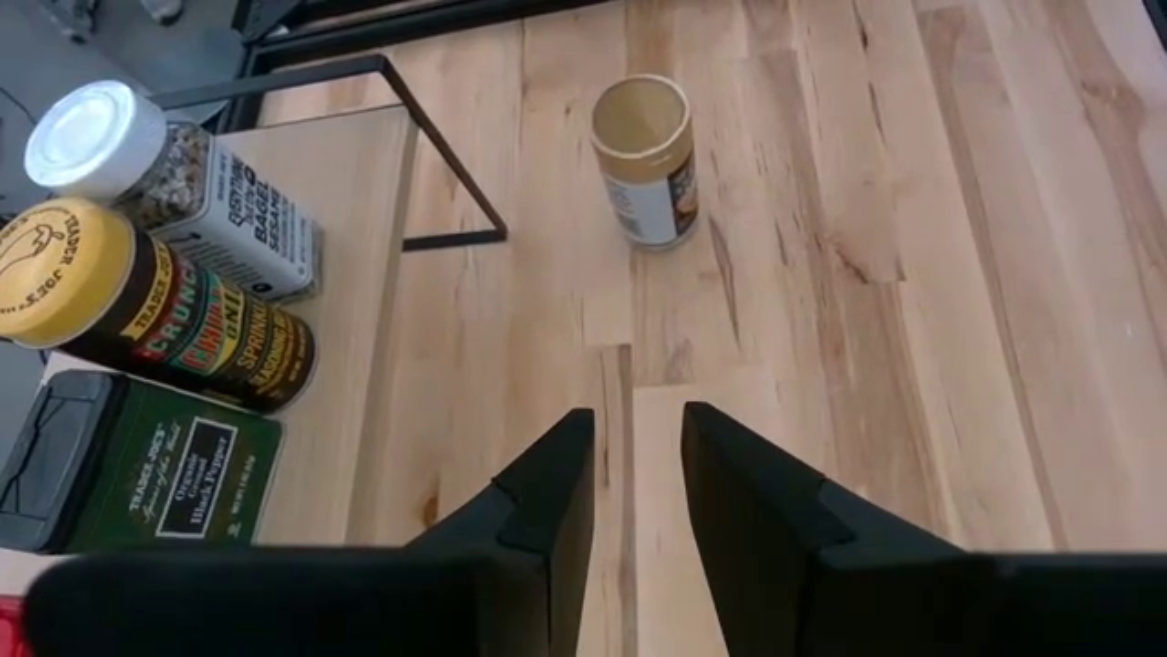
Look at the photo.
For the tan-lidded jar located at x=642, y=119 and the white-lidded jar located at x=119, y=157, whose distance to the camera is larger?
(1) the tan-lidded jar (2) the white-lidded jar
1
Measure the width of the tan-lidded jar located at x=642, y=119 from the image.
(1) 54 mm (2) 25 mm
1
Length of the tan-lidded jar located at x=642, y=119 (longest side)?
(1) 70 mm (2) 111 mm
2
